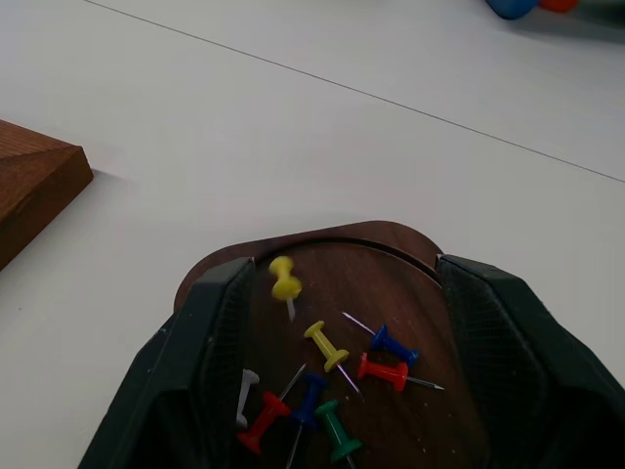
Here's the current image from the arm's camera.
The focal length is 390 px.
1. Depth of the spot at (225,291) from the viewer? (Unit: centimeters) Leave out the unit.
7.7
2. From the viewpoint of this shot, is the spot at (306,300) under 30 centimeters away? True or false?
true
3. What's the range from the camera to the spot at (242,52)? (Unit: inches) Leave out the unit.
8.8
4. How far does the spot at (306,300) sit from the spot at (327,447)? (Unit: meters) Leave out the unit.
0.043
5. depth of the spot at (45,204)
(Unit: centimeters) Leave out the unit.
13.2
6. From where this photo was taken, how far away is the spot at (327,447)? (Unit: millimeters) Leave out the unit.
102
